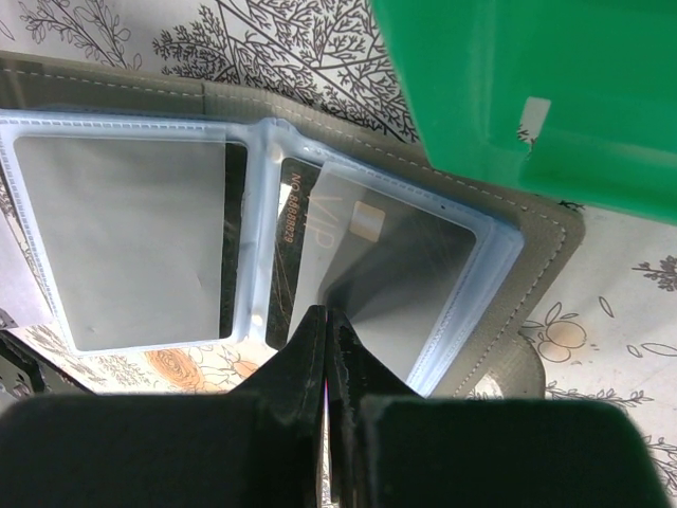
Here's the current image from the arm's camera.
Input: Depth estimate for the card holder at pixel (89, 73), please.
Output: 10.9 cm or so.
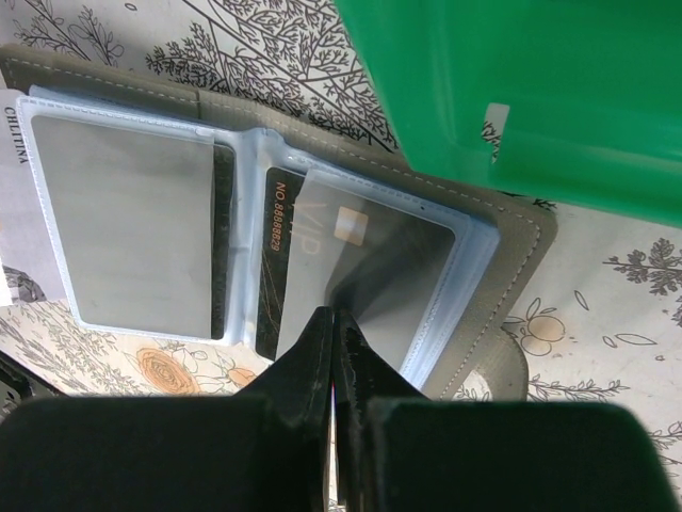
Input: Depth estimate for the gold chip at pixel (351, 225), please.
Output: 12.7 cm or so.
